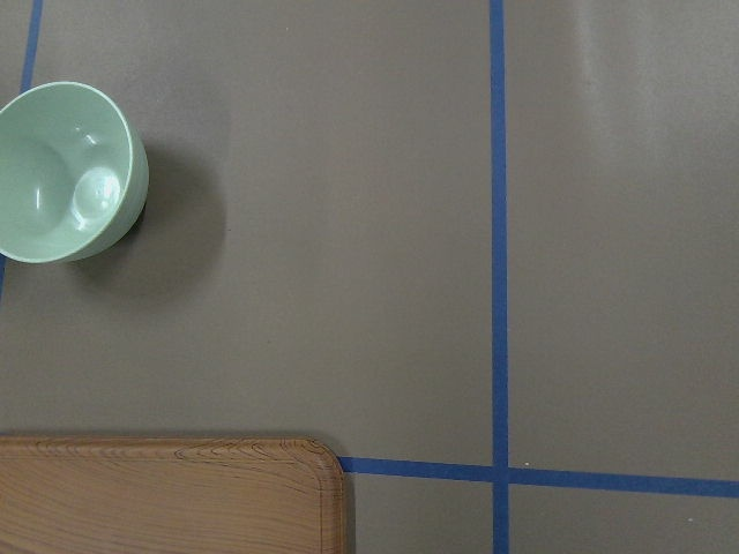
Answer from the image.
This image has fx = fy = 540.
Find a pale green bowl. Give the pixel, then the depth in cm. <65, 172>, 43.5 cm
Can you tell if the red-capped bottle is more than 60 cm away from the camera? I can't spot any red-capped bottle.
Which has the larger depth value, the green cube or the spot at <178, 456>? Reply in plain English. I don't see a green cube.
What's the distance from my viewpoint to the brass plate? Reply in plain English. This photo doesn't show any brass plate.
